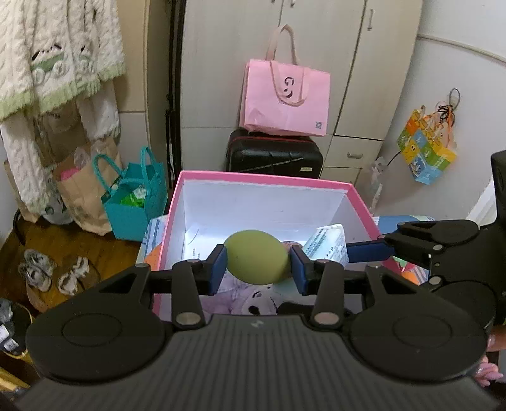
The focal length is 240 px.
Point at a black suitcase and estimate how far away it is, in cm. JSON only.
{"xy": [259, 153], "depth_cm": 81.8}
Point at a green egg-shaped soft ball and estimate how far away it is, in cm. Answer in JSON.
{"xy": [259, 260], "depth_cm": 15.3}
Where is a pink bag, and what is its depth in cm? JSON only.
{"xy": [285, 99], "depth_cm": 79.7}
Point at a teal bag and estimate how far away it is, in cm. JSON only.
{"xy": [129, 221], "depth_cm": 76.8}
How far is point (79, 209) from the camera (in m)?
0.74
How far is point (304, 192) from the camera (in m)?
0.28
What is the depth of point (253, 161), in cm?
82.7
